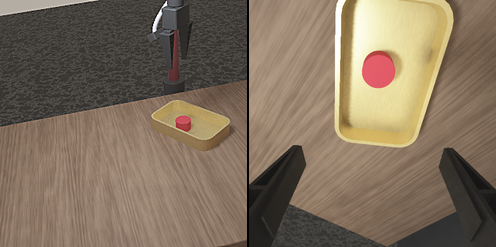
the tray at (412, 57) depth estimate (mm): 294
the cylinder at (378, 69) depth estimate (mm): 271
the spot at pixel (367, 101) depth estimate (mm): 338
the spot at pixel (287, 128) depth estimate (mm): 380
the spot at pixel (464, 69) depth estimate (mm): 306
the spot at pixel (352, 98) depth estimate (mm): 335
